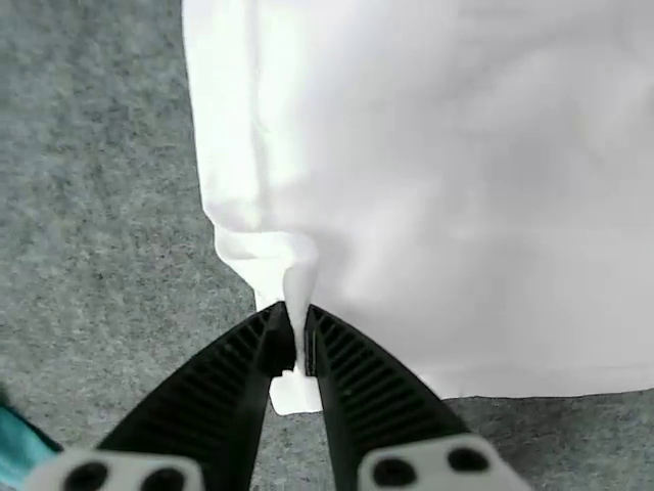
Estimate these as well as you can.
(1) Would you say the white shirt at (429, 184) is behind the spot at pixel (190, 409), depth-wise, from the camera's view? True or false?
Solution: True.
(2) Would you say the spot at pixel (326, 164) is behind the spot at pixel (489, 440), depth-wise, from the camera's view? True or false?
Solution: False.
(3) Would you say the spot at pixel (189, 77) is behind the spot at pixel (243, 338), depth-wise, from the camera's view? True or false?
Solution: True.
(4) Would you say the spot at pixel (62, 416) is behind the spot at pixel (370, 341), depth-wise, from the camera's view? True or false?
Solution: True.
(5) If you stretched a string from the spot at pixel (243, 338) straight to the white shirt at (429, 184), how long would it be?
Solution: Straight line: 7.7 cm.
